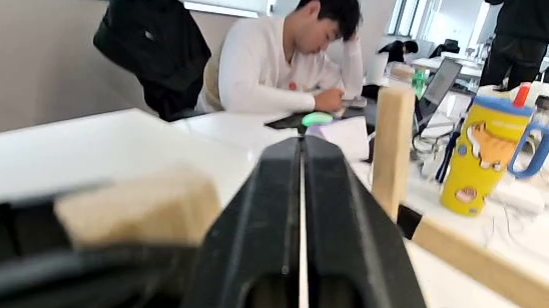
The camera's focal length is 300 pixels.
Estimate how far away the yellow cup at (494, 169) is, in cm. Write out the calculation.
Physical size ≈ 19.5 cm
Edge pixels: (478, 214), (518, 108)
Size in the image = √((518 - 478)² + (214 - 108)²) = 113 px
Depth = focal length × physical size / size in the image = 300 × 19.5 / 113 = 51.8 cm
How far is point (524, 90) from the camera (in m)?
0.472
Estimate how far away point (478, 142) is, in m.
0.496
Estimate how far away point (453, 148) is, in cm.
56.7
